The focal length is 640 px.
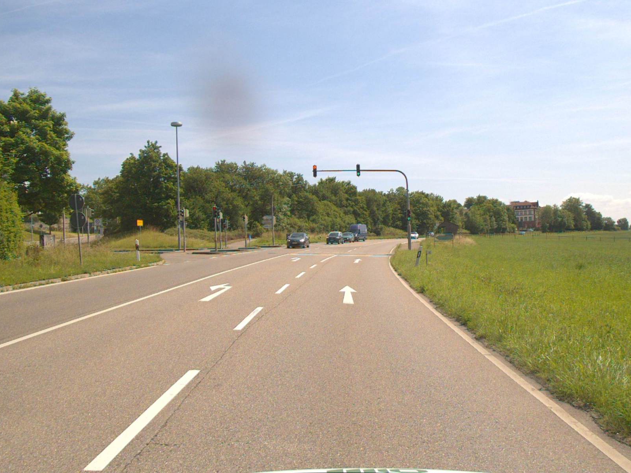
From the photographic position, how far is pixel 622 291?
565 inches

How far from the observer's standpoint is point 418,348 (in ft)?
28.4

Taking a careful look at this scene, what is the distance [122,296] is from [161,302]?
2021mm

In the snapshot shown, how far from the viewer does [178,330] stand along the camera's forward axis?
10.1 m

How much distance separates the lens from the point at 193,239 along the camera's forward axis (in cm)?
8011

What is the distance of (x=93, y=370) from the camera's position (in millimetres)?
7206

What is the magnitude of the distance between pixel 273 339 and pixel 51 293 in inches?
353

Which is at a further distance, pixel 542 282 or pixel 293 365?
pixel 542 282

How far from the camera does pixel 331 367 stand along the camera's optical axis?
7.36 m

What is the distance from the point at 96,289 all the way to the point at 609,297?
12900 mm

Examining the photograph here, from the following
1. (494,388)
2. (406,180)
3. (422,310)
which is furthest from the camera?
(406,180)

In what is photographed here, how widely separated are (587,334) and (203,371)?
190 inches

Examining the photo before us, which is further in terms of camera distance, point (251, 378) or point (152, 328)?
point (152, 328)

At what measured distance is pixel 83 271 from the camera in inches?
871

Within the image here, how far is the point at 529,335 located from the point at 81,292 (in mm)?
12142

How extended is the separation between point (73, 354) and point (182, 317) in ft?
11.3

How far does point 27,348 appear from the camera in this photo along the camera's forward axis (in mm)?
8492

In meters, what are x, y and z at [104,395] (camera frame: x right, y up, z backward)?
(-1.98, -1.43, -6.09)

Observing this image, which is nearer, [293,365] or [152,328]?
[293,365]

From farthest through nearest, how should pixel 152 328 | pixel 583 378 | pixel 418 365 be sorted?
pixel 152 328, pixel 418 365, pixel 583 378

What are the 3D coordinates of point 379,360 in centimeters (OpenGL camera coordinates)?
(78, -144, -773)

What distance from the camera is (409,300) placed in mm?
14975

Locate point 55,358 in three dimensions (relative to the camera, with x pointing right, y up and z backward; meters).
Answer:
(-3.17, -1.42, -7.94)
